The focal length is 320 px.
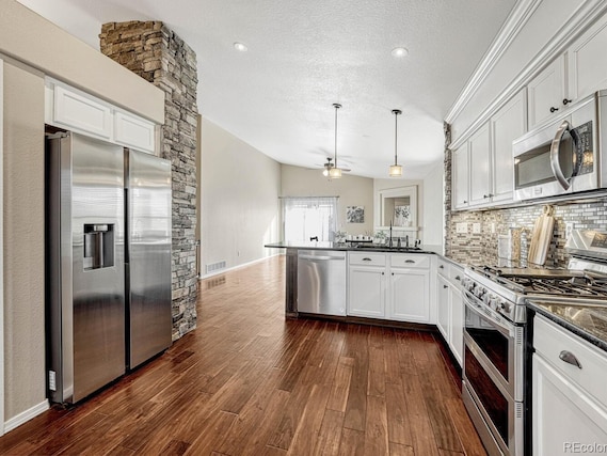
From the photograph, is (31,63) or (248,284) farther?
(248,284)

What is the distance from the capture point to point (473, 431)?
6.28 feet

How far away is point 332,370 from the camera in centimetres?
267

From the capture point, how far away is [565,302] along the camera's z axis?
4.31 ft

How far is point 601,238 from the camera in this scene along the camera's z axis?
5.89 feet

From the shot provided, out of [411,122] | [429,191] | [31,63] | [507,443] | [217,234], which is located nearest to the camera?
[507,443]

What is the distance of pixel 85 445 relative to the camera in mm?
1686

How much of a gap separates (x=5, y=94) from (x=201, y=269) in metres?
5.02

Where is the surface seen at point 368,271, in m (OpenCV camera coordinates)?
(0.75, 0.51, 3.74)

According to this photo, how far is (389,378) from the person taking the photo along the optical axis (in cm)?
255

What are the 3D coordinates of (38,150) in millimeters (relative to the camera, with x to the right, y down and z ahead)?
(-1714, -503, 1982)

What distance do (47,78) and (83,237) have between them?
110 cm

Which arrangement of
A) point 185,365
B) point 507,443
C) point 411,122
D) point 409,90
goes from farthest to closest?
point 411,122
point 409,90
point 185,365
point 507,443

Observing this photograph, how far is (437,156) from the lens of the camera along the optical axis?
6.86 metres

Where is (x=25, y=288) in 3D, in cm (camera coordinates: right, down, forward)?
(-173, 38, 190)

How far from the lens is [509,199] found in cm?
245

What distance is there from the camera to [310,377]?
253cm

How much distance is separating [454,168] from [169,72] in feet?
11.2

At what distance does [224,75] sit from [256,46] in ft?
3.45

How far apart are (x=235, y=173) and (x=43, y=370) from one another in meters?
6.44

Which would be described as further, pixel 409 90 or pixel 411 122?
pixel 411 122

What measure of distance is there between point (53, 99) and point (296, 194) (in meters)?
9.56

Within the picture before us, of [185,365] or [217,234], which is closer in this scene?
[185,365]
